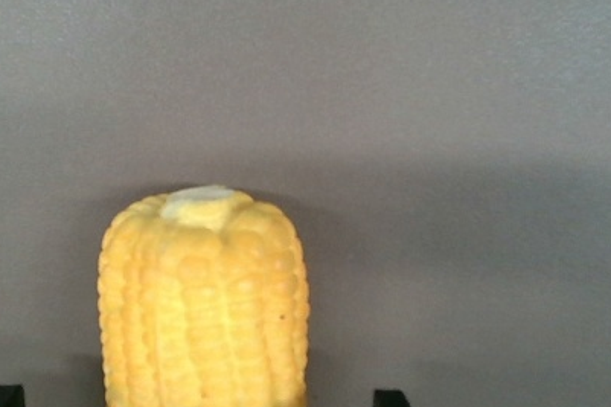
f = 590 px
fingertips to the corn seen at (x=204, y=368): 4.3 cm
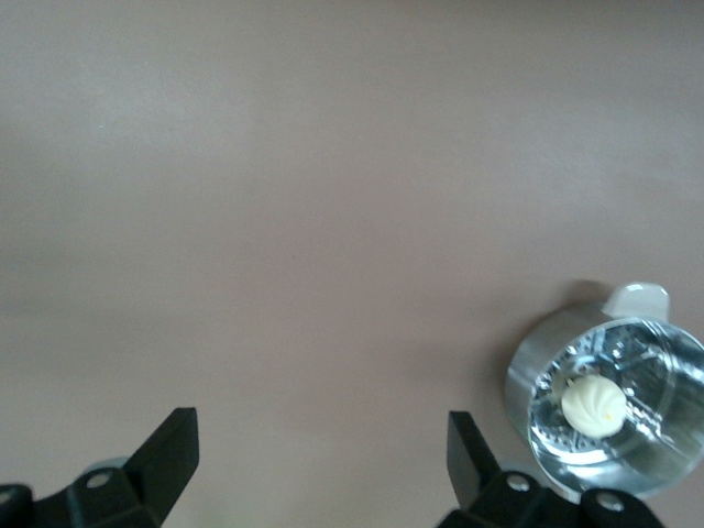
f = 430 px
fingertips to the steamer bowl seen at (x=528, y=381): 41.7 cm
